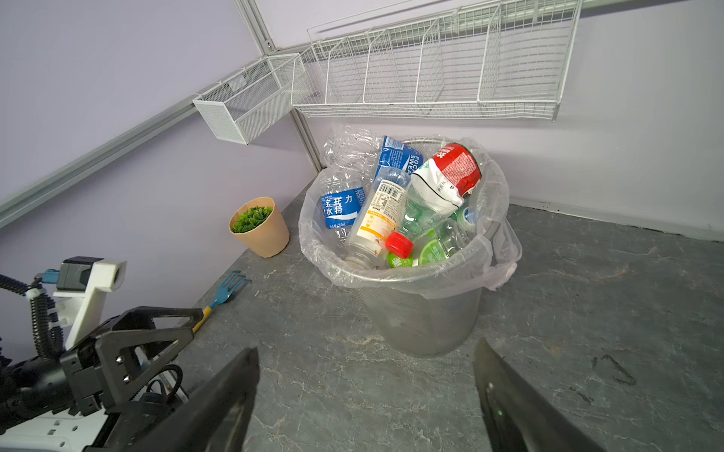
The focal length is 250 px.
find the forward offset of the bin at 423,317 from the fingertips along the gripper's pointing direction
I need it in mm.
About 187 mm

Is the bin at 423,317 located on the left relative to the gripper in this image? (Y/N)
N

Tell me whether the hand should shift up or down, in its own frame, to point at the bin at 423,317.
Down

